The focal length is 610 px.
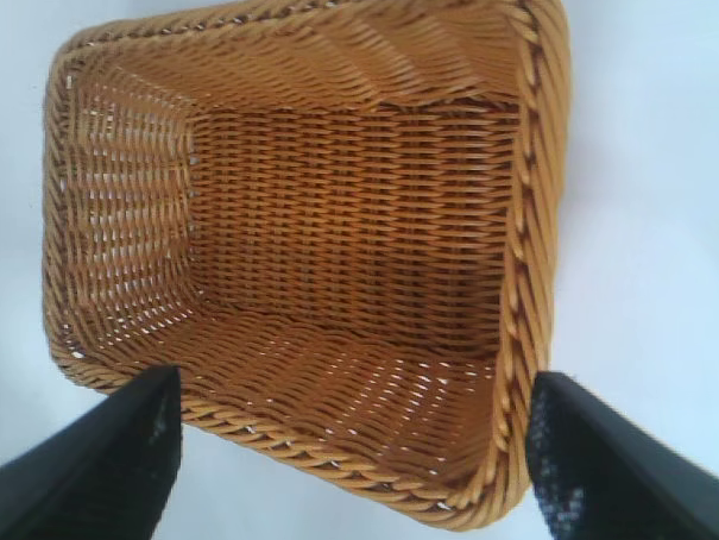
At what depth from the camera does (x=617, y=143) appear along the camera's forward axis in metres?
0.256

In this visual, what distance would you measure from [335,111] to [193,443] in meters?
0.233

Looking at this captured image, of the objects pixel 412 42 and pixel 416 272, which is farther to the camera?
pixel 416 272

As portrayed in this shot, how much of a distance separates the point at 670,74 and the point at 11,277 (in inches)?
19.64

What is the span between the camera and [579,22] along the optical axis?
261mm

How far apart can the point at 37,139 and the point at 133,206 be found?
0.173m

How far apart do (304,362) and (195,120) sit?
17.3 centimetres

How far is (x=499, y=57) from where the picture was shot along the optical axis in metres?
0.232

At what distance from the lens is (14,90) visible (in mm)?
497

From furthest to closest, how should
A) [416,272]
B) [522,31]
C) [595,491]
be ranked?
[416,272], [522,31], [595,491]

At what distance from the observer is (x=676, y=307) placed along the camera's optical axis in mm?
249

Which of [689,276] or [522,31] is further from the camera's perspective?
[689,276]

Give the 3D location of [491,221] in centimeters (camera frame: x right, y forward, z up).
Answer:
(6.2, 28.5, 2.3)

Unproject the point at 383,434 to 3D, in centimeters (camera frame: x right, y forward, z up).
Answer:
(1.0, 24.9, -6.7)

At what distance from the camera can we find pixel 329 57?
0.264 m

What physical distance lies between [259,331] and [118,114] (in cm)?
15.2

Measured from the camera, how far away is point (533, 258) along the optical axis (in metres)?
0.187

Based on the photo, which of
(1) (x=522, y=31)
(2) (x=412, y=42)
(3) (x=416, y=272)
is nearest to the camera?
(1) (x=522, y=31)

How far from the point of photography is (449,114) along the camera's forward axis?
29.1 cm

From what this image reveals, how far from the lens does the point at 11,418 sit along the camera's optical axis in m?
0.518

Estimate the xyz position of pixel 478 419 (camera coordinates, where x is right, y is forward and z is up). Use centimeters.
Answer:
(4.7, 24.5, -5.9)

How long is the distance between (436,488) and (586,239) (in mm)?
125

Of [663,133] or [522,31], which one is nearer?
[522,31]
